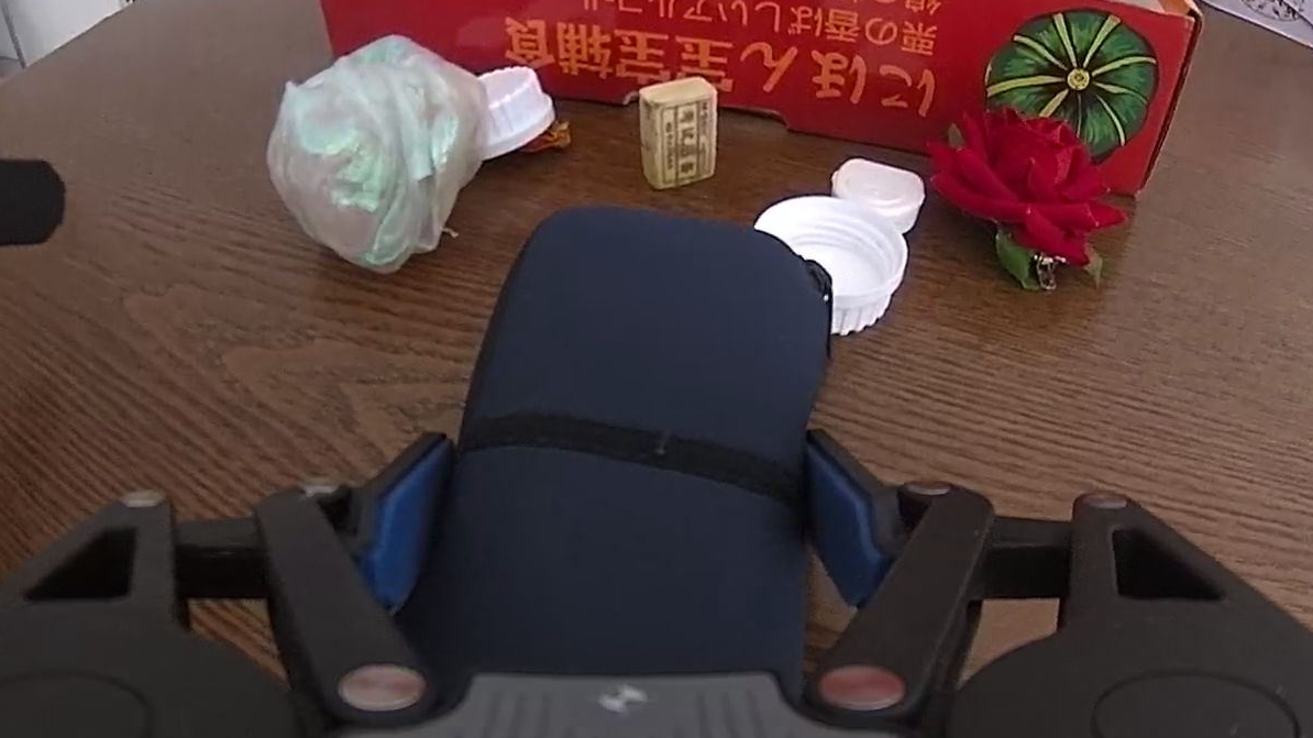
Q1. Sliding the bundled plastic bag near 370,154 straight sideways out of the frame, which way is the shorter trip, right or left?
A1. Left

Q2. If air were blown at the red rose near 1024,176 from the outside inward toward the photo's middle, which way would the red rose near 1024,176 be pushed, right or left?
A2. Left

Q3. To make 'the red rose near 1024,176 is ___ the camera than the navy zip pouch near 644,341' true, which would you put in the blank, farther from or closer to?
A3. Farther from

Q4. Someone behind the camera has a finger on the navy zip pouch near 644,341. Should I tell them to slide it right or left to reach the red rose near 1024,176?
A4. Right

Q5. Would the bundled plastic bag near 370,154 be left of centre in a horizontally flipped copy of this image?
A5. No

